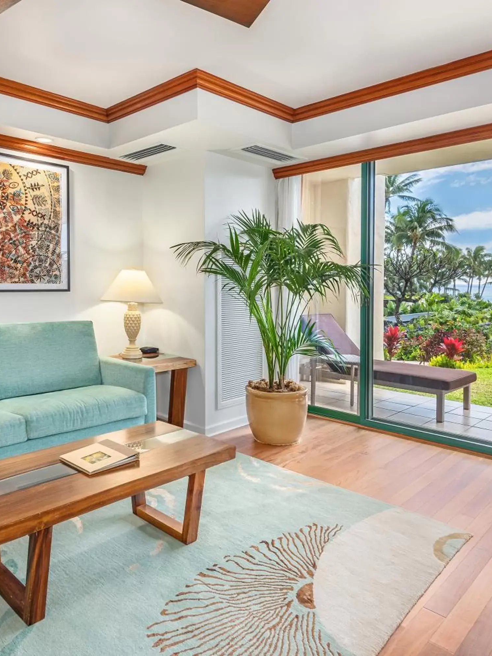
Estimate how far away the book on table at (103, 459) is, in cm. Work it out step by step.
Endpoints: (59, 459), (138, 452)
Real span ≈ 33.8 cm
Span in pixels = √((138 - 59)² + (459 - 452)²) = 79 px
Focal length ≈ 510 px
Distance = focal length × real span / span in pixels = 510 × 33.8 / 79 = 218.2 cm
